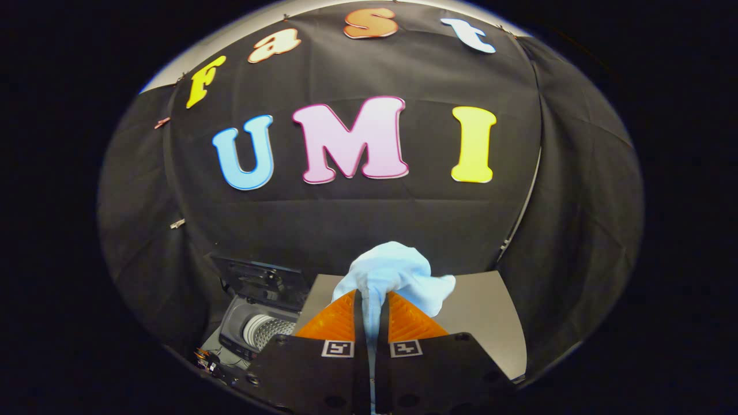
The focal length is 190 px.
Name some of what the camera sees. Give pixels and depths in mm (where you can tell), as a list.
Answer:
- open washing machine [260, 328]: 460 mm
- pale blue cloth [395, 274]

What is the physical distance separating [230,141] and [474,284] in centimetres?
93.6

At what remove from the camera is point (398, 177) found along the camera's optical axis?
0.599 metres

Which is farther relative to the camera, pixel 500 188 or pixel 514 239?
pixel 514 239

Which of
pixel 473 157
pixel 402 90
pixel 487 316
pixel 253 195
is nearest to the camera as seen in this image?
pixel 487 316

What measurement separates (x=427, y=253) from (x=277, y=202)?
653 millimetres

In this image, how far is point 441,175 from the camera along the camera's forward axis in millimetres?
585

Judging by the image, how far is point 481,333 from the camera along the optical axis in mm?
211

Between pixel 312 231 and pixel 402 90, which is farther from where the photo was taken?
pixel 312 231

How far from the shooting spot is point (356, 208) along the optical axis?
66.7cm

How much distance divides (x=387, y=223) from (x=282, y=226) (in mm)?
431

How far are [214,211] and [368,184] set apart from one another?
31.11 inches

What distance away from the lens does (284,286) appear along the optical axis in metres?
0.430

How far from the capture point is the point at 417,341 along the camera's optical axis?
0.064 meters

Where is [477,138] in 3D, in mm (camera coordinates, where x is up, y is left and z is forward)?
(290, -337, 504)

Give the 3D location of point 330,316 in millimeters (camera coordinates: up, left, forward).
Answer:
(-68, 25, 94)

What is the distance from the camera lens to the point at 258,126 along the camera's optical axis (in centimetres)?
51.1

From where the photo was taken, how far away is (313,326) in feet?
0.268
